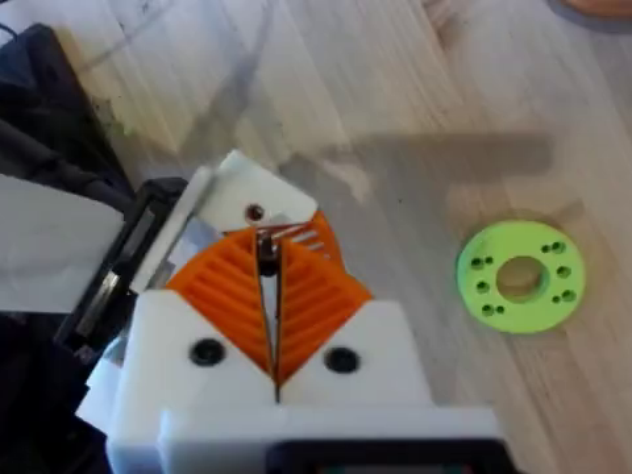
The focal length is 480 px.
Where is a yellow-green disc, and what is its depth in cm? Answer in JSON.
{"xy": [528, 314], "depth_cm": 37.0}
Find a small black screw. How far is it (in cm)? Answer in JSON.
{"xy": [206, 350], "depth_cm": 14.1}
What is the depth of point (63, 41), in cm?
43.3
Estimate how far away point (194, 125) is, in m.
0.421
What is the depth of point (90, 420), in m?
0.267
